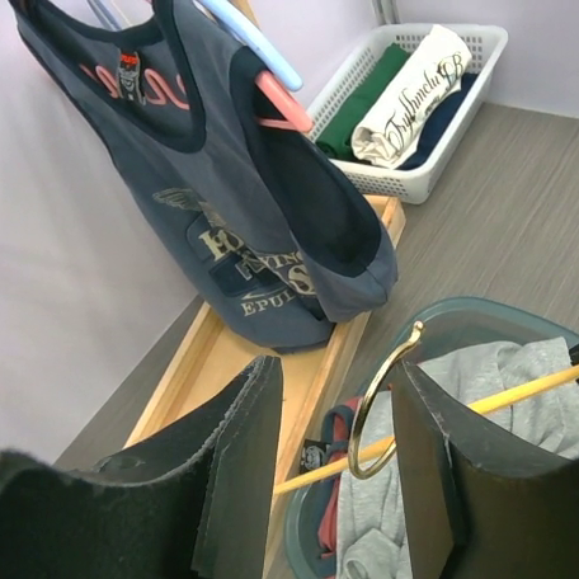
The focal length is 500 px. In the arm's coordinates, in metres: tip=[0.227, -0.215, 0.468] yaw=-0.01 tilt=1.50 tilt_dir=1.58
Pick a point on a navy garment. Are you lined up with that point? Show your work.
Navy garment: pixel (271, 231)
Spot straight below the gripper: (476, 572)
Gap right in the image ≈ -0.132 m
Gap up in the image ≈ 0.274 m
Image right, in the arm's axes = (cos(yaw), sin(yaw)) = (cos(-0.01), sin(-0.01)) = (1.000, -0.010)
Image up, in the arm's axes = (-sin(yaw), cos(yaw)) = (0.010, 1.000)
Move = gap right * image right + gap up * image up = -0.132 * (1.000, -0.010) + 0.274 * (0.010, 1.000) = (-0.129, 0.275) m
Target = tip + move = (0.227, -0.215) + (-0.129, 0.275) = (0.098, 0.060) m
Distance to move = sqrt((-0.129)^2 + 0.275^2) = 0.304 m
Lined up (within 0.02 m)? 0.304 >= 0.02, so no
